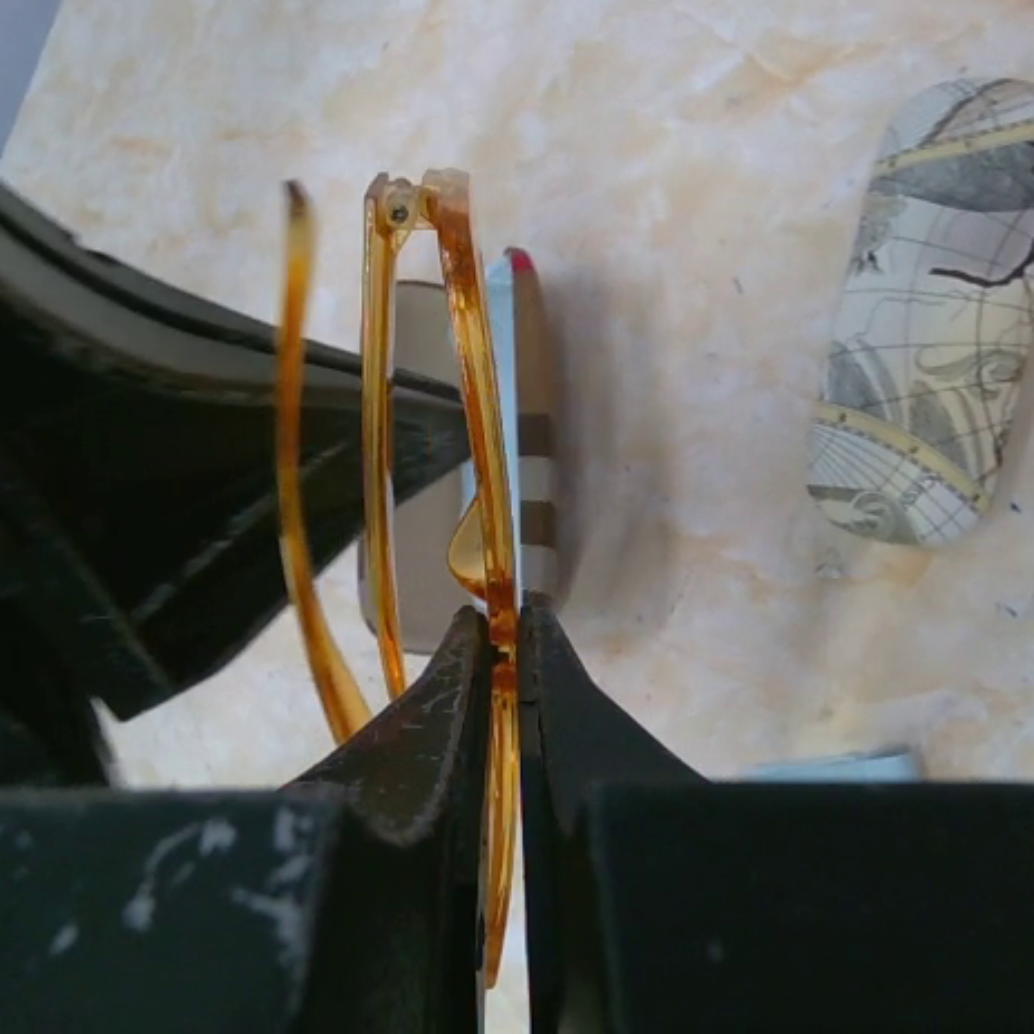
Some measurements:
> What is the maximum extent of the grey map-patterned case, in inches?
Approximately 6.2 inches.
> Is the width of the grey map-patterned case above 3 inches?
Nope.
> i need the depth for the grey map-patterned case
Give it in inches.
Approximately 10.9 inches.
